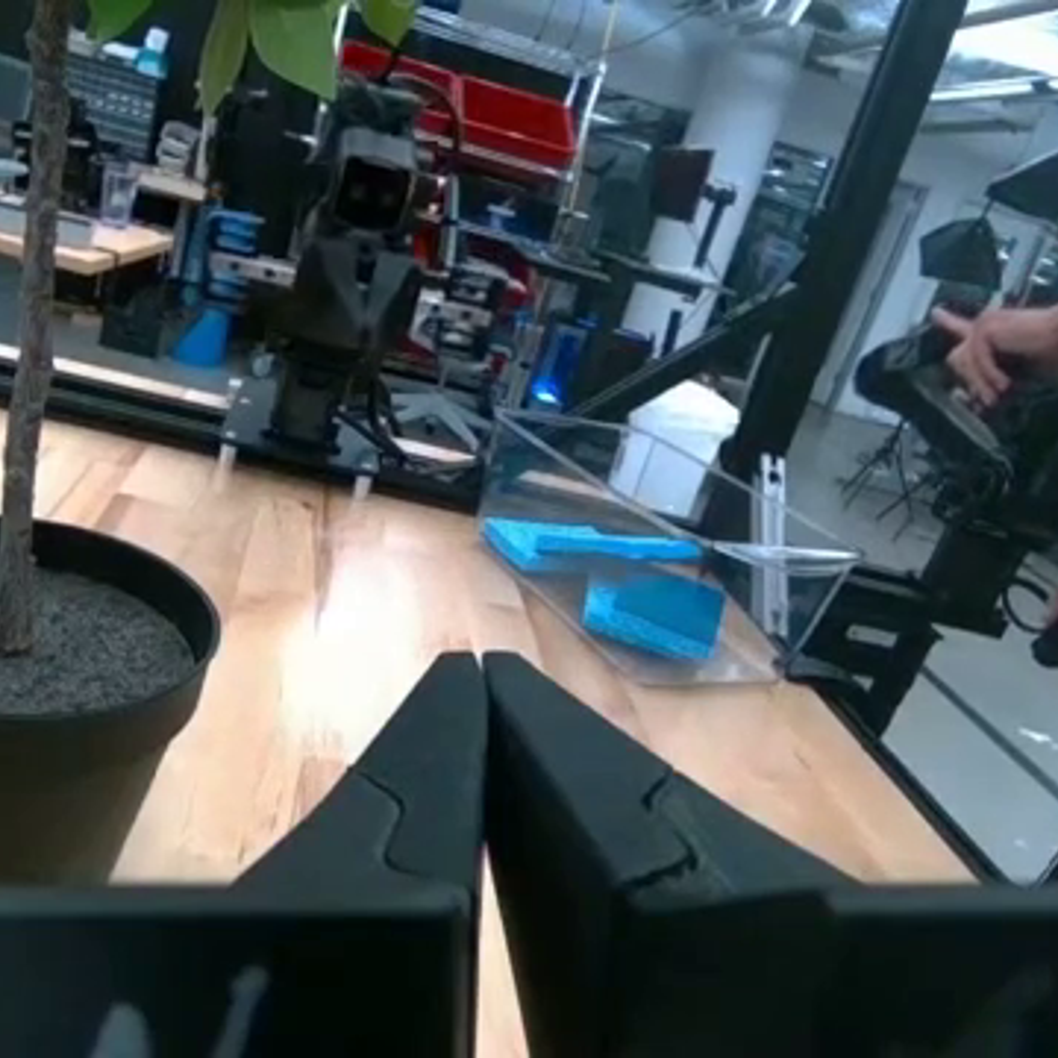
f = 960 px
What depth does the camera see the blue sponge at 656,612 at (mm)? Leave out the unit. 604
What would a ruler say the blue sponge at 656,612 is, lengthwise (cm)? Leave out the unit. 8.2
